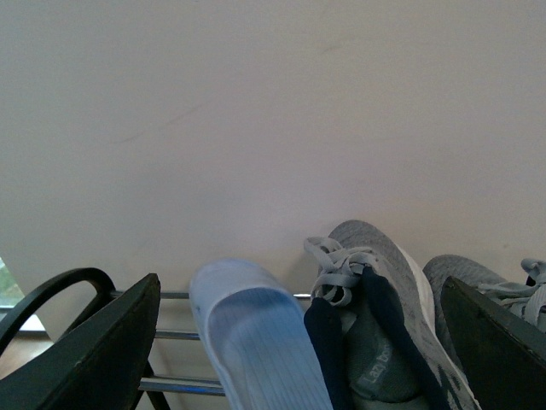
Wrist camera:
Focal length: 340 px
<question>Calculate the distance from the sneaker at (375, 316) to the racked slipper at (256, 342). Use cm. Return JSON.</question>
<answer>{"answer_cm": 16.1}</answer>
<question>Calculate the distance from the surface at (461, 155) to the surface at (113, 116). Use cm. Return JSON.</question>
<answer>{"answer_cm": 36.1}</answer>
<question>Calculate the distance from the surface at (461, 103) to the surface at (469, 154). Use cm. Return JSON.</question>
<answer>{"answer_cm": 5.1}</answer>
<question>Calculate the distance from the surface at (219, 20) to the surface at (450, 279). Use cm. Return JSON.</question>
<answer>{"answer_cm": 30.4}</answer>
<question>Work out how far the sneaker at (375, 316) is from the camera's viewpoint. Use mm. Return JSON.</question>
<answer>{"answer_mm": 178}</answer>
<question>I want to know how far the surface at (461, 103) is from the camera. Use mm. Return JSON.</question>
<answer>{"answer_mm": 312}</answer>
